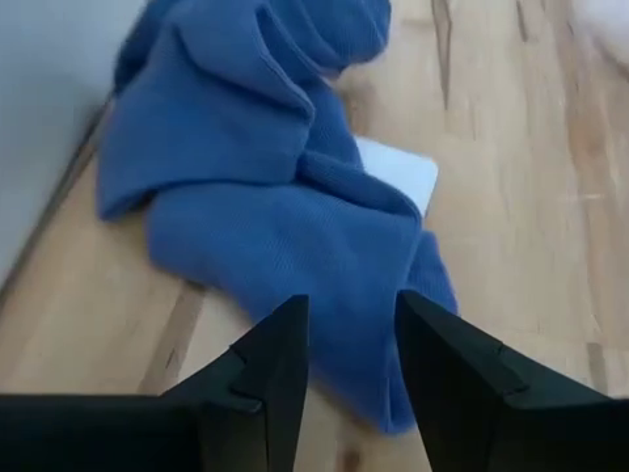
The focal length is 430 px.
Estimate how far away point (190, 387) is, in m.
0.061
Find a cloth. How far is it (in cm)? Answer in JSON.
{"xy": [275, 197], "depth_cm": 12.7}
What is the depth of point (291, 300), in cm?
9.9
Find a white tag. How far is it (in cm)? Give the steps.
Pixel: (400, 171)
Edges: (366, 139), (431, 192)
Apparent size = sqrt((431 - 366)^2 + (192 - 139)^2) = 84 px
True size: about 3.3 cm
Depth = focal length * true size / apparent size = 430 * 3.3 / 84 = 16.9 cm
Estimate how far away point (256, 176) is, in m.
0.128
